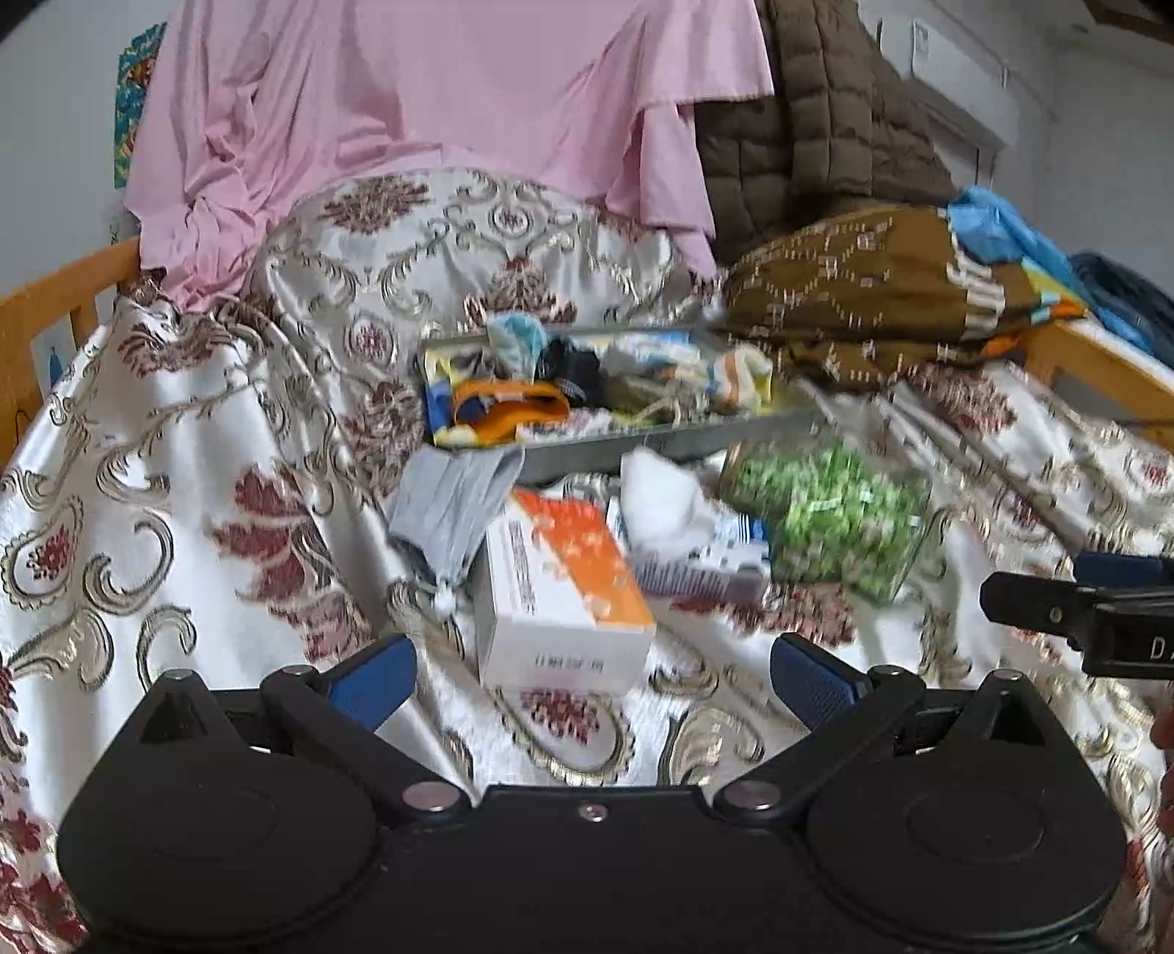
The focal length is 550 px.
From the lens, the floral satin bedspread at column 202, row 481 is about 25.4 centimetres away.
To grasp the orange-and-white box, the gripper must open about 8.2 centimetres.
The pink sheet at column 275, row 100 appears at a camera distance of 68.6 centimetres.
